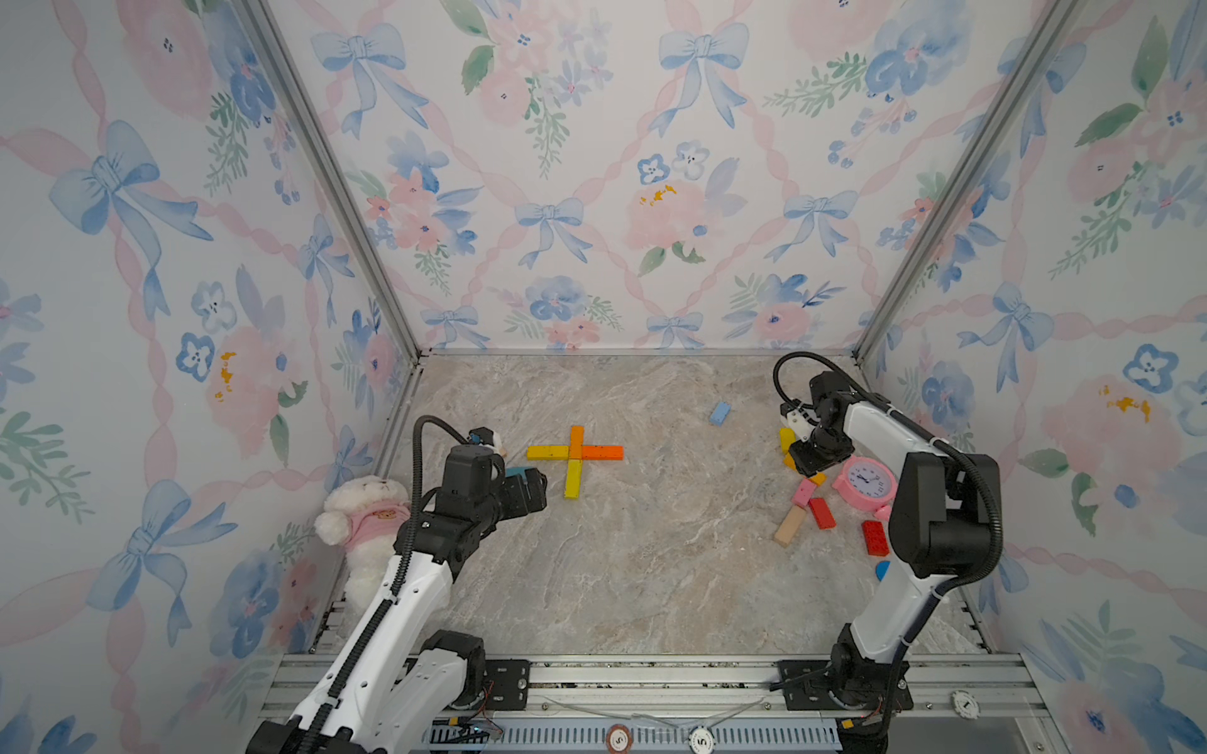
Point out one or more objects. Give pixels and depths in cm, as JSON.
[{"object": "red-orange long block", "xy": [589, 452], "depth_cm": 102.2}, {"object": "amber orange long block", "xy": [578, 440], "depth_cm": 104.8}]
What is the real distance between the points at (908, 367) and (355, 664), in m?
1.18
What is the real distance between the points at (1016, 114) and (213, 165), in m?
1.23
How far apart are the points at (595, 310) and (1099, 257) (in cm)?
88.7
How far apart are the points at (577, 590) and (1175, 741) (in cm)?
80.3
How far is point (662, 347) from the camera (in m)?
1.26
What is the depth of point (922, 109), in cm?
81.6
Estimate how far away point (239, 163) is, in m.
0.68
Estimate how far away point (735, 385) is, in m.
1.17
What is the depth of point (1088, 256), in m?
0.67
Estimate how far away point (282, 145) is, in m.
0.78
